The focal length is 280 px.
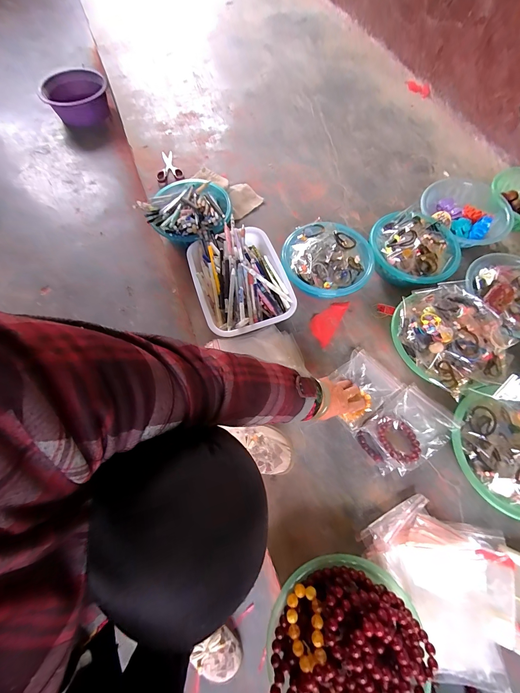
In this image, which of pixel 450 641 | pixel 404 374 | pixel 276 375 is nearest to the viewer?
pixel 276 375

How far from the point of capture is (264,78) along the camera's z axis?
1.135 m

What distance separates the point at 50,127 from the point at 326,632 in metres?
2.156

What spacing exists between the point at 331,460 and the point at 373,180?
860mm

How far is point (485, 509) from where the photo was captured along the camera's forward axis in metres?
0.542

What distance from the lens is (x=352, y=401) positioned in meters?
0.578

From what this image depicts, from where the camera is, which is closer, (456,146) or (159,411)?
(159,411)

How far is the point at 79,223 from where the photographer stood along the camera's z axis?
111.7 cm

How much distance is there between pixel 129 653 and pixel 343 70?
72.85 inches

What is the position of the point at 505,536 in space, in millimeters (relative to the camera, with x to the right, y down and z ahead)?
(472, 366, 545)

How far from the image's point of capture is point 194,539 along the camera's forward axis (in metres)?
0.202

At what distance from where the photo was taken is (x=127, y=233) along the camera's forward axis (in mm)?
1124

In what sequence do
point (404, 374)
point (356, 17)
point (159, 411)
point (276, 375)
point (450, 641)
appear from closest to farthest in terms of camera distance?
1. point (159, 411)
2. point (276, 375)
3. point (450, 641)
4. point (404, 374)
5. point (356, 17)

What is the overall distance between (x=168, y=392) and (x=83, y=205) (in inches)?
50.88

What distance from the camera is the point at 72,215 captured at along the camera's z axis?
45.54 inches

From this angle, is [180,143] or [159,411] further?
[180,143]

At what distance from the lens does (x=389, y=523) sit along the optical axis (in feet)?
1.748

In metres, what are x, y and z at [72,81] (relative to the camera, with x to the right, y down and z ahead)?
(-0.933, -1.322, 1.409)

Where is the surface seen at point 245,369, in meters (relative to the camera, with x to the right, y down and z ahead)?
(-0.017, 0.027, 0.338)

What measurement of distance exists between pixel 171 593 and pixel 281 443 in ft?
1.236

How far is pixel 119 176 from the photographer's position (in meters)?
1.247

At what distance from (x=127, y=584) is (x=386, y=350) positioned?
0.653 m

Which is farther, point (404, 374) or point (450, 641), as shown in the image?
point (404, 374)
